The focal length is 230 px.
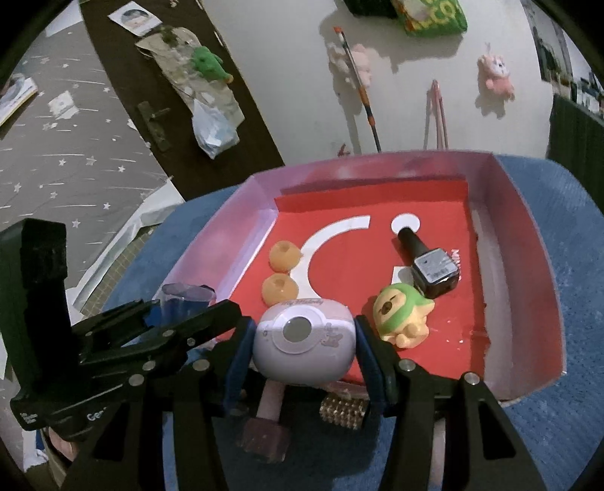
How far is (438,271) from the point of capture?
15.8cm

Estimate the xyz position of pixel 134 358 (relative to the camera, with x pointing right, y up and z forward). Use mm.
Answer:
(-82, -47, 83)

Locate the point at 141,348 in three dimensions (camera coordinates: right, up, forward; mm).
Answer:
(-79, -42, 88)

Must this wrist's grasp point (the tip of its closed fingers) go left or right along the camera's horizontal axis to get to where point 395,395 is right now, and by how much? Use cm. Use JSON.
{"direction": "right", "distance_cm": 3.0}

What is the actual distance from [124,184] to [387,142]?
1.306 meters

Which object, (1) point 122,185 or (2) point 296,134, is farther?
(2) point 296,134

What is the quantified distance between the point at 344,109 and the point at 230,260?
3.999ft

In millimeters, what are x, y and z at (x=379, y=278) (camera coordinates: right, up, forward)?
(71, -15, 204)

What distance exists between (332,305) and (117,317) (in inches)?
6.27

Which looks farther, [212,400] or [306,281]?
[306,281]

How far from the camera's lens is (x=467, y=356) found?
12.5cm

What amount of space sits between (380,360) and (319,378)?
0.098ft

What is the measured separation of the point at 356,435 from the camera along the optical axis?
124mm

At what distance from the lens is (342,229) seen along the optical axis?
266 millimetres

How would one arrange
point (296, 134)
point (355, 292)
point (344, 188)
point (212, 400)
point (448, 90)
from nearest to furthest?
1. point (212, 400)
2. point (355, 292)
3. point (344, 188)
4. point (448, 90)
5. point (296, 134)

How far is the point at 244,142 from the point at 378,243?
1229 mm

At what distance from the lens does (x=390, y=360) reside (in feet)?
0.258

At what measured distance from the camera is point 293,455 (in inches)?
4.96

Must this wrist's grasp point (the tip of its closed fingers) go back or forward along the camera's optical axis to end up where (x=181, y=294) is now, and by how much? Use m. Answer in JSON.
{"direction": "forward", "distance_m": 0.020}

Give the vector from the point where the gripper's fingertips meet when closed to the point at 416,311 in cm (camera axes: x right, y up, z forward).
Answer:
(7.3, 0.5, 0.6)

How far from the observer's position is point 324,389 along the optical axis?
11.9 cm

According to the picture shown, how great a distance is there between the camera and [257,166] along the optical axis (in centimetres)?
129.6

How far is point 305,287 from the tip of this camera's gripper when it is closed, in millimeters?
101

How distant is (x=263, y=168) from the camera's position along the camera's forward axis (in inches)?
53.11

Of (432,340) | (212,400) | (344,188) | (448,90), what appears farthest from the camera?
(448,90)

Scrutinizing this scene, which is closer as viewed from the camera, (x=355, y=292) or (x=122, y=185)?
(x=355, y=292)

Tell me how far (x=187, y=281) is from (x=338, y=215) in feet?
0.641
